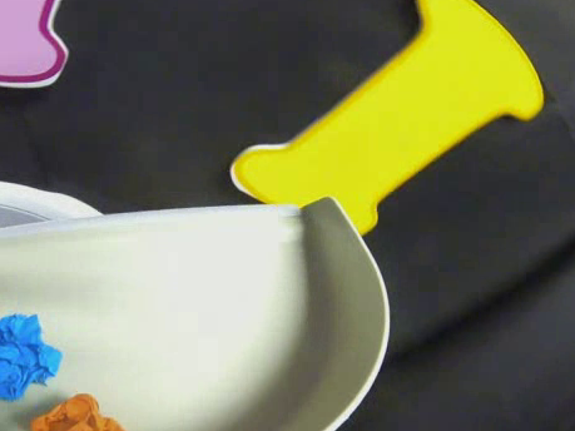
Q: What's the 3D distance point x=371, y=120 to point x=410, y=57, in cm?
A: Roughly 6.8 cm.
Q: What's the 3D distance point x=266, y=247 to point x=336, y=303, in cm?
A: Roughly 4.6 cm.
Q: What's the 3D distance point x=194, y=65 to point x=11, y=158, in cm?
A: Roughly 15.6 cm.
Q: I want to know how far point x=132, y=243 is from the camera. (in cm)
A: Roughly 17.9 cm.
Q: Which of these is closer to the viewer: point x=336, y=303 or point x=410, y=57?
A: Point x=336, y=303.
Q: Check whether the distance from the camera to point x=371, y=120 exceeds 24 cm. (yes/no)
A: Yes.
Q: which is deeper point x=11, y=158 or point x=266, y=247
A: Point x=11, y=158.
